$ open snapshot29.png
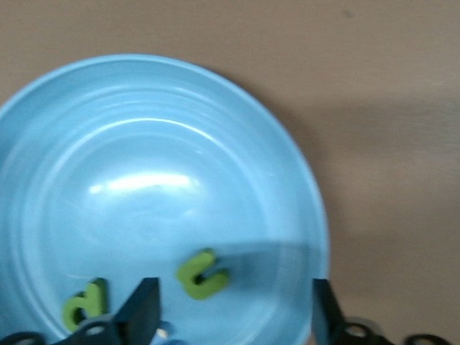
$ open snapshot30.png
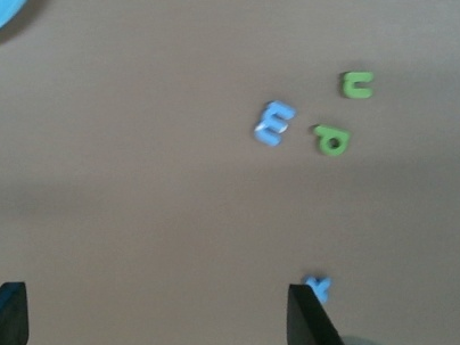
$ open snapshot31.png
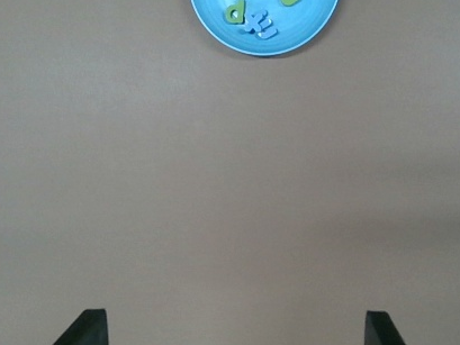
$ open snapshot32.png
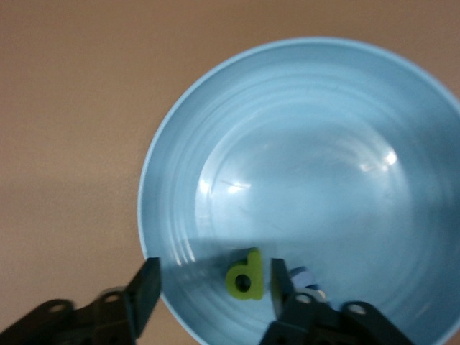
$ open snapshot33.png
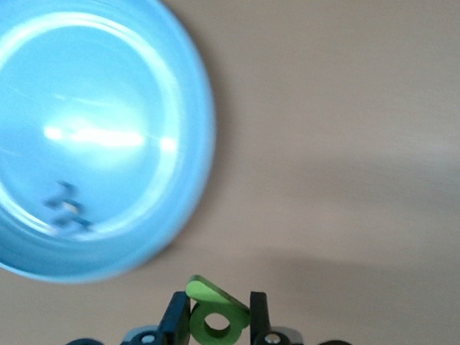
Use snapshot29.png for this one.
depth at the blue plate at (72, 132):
0.206 meters.
